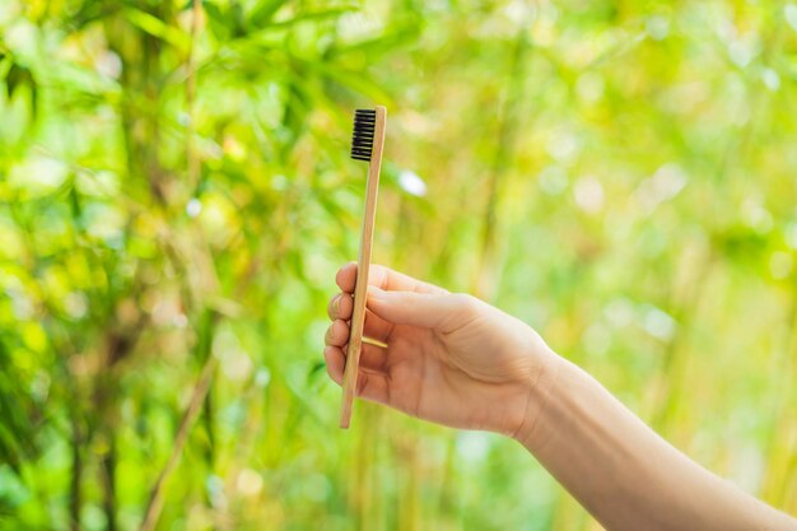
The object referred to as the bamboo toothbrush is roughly 18.2 centimeters long.
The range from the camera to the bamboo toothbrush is 59.6 centimeters.
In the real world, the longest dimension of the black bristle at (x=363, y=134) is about 3.0 centimeters.
